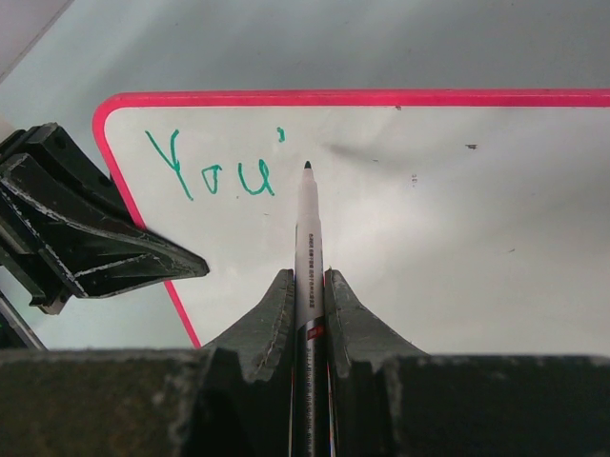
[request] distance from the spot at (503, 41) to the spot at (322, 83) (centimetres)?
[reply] 18.5 cm
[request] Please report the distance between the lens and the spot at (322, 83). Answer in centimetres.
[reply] 43.5 cm
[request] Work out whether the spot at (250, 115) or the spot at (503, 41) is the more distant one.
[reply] the spot at (503, 41)
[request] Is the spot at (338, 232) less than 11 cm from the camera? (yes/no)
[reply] no
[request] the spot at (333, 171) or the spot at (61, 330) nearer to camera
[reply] the spot at (333, 171)
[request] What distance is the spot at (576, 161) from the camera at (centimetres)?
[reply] 17.6 cm
